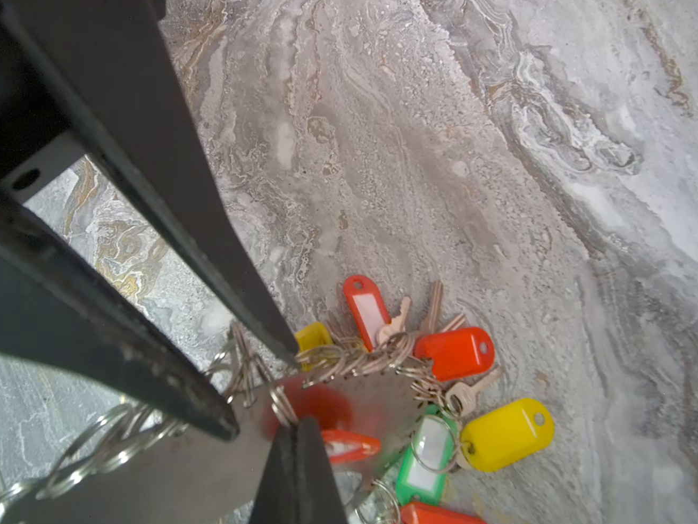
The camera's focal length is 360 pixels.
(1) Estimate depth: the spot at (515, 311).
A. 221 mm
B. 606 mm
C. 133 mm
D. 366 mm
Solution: A
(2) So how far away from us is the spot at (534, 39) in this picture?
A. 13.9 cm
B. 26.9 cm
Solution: B
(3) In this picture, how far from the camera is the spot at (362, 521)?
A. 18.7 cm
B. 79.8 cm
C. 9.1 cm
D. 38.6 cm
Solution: A
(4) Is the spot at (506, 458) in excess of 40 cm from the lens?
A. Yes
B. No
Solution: B
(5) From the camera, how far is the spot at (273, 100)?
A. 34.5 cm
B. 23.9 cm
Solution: B
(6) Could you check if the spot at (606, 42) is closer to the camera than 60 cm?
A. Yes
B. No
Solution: A
